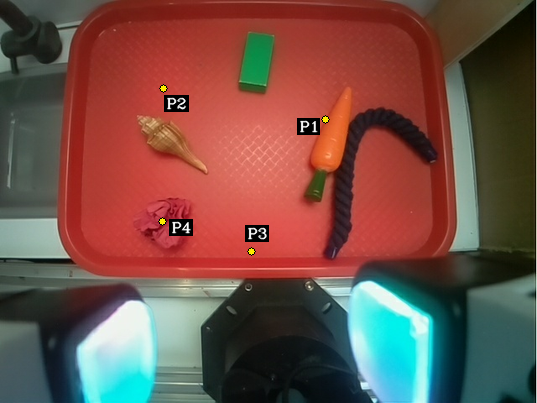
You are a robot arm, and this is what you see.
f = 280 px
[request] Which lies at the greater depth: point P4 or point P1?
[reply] point P1
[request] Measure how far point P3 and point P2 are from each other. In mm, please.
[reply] 196
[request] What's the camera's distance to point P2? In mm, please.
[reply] 289
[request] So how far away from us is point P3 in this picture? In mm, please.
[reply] 283
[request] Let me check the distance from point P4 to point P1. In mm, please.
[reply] 194
